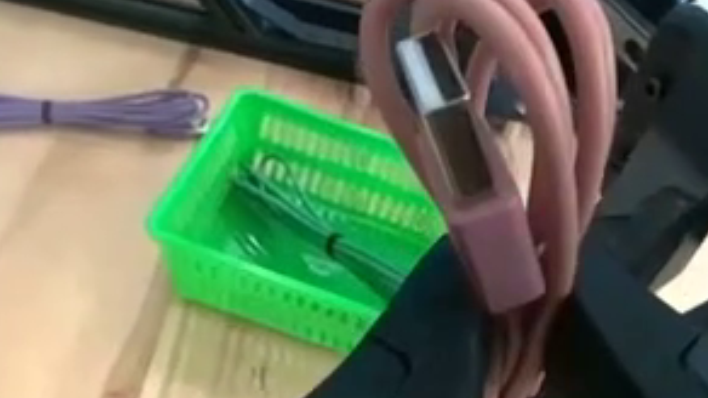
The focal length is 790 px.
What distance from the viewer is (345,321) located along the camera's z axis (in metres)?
0.373

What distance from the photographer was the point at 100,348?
0.381m

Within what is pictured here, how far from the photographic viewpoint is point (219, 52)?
1.756ft

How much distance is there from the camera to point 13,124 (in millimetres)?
455

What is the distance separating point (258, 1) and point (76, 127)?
0.138m

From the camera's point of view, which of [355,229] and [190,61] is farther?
[190,61]

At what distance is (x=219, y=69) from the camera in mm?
524

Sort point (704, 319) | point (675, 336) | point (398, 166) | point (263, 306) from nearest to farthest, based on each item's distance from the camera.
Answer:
point (675, 336) < point (704, 319) < point (263, 306) < point (398, 166)

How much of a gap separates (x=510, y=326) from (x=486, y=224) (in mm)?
13

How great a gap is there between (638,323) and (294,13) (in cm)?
51.3

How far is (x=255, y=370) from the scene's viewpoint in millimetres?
390

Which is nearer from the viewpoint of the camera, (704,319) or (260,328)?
(704,319)

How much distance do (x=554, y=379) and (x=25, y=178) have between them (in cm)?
39.8

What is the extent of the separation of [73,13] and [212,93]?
0.110 metres

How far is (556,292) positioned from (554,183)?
0.012 m

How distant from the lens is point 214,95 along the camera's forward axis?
1.665ft

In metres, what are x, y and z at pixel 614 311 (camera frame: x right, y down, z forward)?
(0.026, 0.011, 0.078)

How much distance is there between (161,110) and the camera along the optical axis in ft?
1.554

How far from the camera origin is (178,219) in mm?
385

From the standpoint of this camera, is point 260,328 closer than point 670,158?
No

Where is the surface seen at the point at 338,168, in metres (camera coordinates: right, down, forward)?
(-0.007, -0.018, 0.445)

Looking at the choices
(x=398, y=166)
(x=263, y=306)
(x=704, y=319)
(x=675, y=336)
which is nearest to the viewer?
(x=675, y=336)

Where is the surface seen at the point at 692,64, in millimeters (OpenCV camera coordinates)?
(61, -24, 134)
